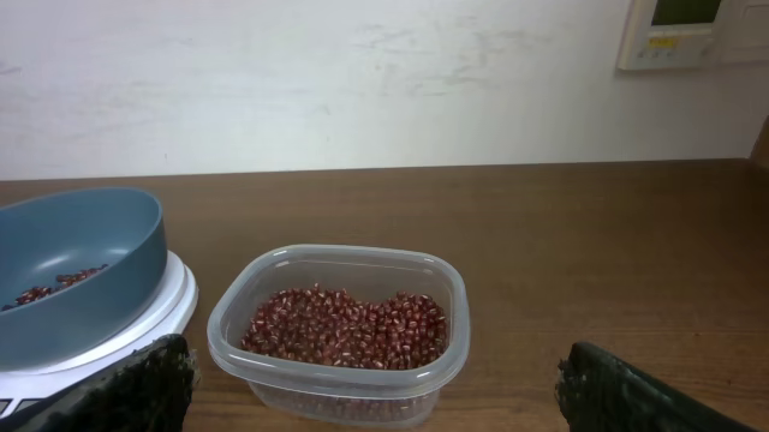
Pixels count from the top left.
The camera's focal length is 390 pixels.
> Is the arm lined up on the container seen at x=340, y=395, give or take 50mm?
No.
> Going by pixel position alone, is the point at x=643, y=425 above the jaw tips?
No.
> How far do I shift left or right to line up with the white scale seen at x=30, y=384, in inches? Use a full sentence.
For the fingers to line up with the white scale seen at x=30, y=384, the hand should shift 9.5in left.
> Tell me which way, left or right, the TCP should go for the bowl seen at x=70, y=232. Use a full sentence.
The bowl seen at x=70, y=232 lies to the gripper's left.
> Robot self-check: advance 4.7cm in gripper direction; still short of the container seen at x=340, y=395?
Yes.
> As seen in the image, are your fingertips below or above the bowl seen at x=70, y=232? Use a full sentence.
In the image, the fingertips are below the bowl seen at x=70, y=232.
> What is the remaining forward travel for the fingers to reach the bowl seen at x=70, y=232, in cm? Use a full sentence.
Measured along the approach axis, the fingertips are short of the bowl seen at x=70, y=232 by 23.7cm.
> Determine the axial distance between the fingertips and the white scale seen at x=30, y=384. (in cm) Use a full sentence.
The along-axis distance from the fingertips to the white scale seen at x=30, y=384 works out to 11.9cm.
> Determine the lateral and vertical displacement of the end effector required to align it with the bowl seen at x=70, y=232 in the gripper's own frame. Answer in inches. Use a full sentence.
The sideways and vertical offset from the gripper's axis to the bowl seen at x=70, y=232 is 11.1in left and 3.5in down.
